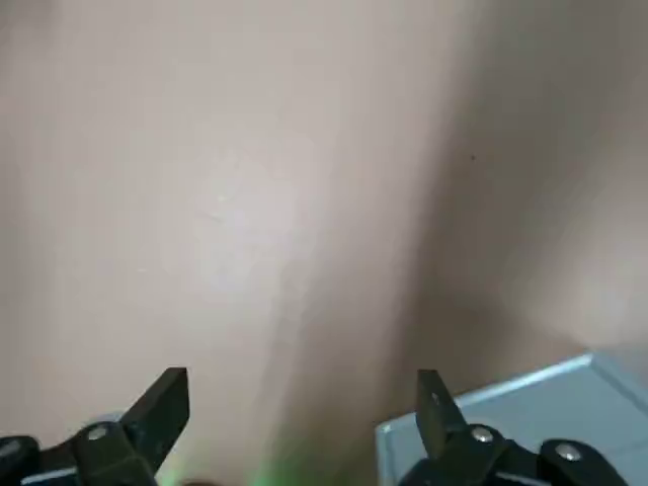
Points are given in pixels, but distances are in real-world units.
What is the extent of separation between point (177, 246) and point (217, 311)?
0.380 ft

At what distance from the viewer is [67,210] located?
584 millimetres

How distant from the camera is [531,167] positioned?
52.2cm

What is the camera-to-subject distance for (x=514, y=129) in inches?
20.13

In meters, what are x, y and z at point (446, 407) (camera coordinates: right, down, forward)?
(0.034, 0.045, 0.111)

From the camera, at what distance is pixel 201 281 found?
59.8 centimetres

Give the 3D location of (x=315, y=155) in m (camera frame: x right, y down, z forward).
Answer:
(-0.014, -0.128, 0.538)

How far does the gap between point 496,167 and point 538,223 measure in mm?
99

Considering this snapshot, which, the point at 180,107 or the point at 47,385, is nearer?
the point at 180,107

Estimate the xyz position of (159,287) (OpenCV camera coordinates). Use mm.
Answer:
(-257, 59, 605)

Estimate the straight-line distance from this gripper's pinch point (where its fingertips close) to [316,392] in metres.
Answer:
0.51

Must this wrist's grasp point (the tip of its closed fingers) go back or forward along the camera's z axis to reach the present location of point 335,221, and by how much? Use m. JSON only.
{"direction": "forward", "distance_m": 0.403}

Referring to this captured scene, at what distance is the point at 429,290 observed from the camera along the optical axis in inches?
22.67

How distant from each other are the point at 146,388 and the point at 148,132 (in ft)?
1.36

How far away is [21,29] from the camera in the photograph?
0.52 metres

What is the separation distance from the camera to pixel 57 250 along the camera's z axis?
602 mm

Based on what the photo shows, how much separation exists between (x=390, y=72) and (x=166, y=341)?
0.52 metres

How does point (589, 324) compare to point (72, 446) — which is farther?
point (589, 324)

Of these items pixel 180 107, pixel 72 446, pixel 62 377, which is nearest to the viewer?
pixel 72 446

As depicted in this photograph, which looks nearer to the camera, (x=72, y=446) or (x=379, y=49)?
(x=72, y=446)

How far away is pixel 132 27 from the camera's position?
1.683 ft

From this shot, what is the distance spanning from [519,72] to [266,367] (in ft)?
1.81

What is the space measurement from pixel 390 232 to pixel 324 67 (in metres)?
0.24

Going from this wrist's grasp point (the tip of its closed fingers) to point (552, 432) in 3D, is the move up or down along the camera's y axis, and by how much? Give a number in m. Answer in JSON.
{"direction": "down", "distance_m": 0.180}

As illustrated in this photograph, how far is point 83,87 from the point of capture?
537 mm

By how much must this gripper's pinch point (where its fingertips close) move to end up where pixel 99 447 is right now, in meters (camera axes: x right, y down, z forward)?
(-0.045, -0.004, -0.065)

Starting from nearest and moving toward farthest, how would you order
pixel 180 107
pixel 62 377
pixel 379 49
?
pixel 379 49 → pixel 180 107 → pixel 62 377
